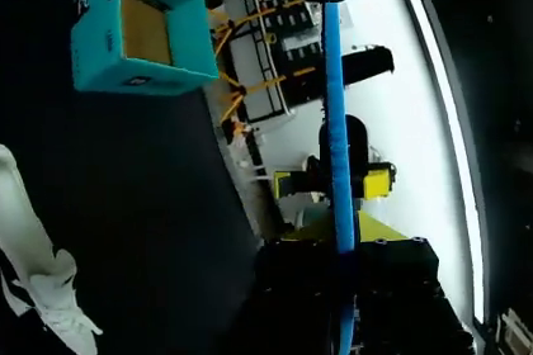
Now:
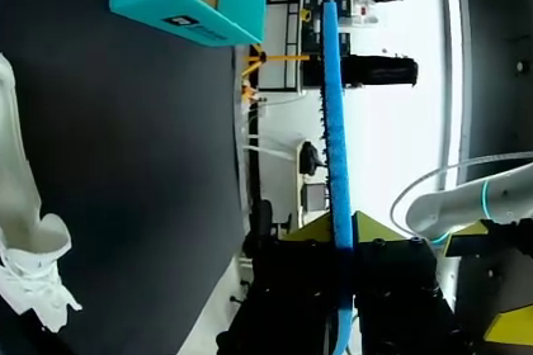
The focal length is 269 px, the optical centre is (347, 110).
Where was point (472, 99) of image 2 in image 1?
[455, 65]
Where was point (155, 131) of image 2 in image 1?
[146, 182]
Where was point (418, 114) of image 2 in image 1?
[408, 98]
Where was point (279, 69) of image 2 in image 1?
[263, 96]
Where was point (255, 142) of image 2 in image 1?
[263, 172]
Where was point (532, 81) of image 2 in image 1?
[507, 29]
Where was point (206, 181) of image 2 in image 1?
[209, 217]
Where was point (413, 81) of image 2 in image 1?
[391, 67]
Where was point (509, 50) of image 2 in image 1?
[475, 7]
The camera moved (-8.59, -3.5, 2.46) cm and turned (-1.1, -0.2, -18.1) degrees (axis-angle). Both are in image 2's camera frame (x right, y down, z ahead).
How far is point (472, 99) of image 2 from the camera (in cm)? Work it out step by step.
Match in image 1: (455, 65)
Lens distortion: too large to triangulate
Estimated depth ≈ 295.4 cm
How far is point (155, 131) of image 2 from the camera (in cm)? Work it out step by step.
Match in image 1: (146, 182)
Lens distortion: too large to triangulate
Estimated depth ≈ 42.4 cm
